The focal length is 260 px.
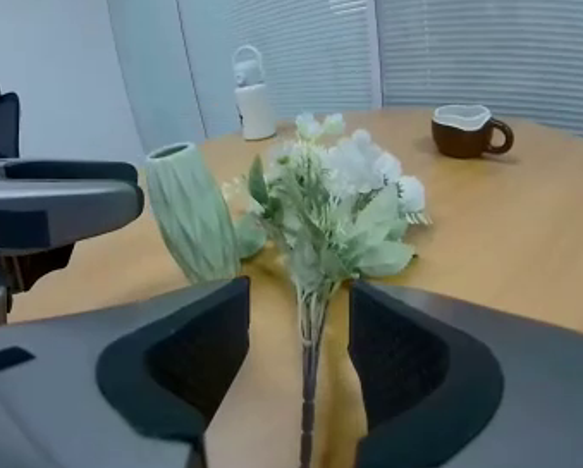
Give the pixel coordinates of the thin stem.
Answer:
(305, 365)

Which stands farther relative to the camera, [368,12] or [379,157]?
[368,12]

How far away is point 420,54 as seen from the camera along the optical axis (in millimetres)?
590

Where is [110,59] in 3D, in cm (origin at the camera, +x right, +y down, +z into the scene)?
(-155.9, -134.0, 158.2)

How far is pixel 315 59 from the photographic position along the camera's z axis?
780 mm

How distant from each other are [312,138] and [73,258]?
0.33m

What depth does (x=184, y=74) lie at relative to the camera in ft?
4.05

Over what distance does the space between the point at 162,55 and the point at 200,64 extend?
414 millimetres

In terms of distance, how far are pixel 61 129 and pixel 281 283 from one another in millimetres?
2434

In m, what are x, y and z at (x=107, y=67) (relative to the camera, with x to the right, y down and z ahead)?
(-1.579, -1.264, 1.599)

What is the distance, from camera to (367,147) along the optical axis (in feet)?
0.64

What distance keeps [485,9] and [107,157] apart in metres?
2.65

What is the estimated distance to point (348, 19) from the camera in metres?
0.63

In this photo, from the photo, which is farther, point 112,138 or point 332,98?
point 112,138

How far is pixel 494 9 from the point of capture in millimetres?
399

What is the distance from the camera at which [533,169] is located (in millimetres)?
276

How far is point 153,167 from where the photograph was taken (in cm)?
15.7

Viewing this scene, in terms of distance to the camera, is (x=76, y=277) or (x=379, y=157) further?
(x=76, y=277)
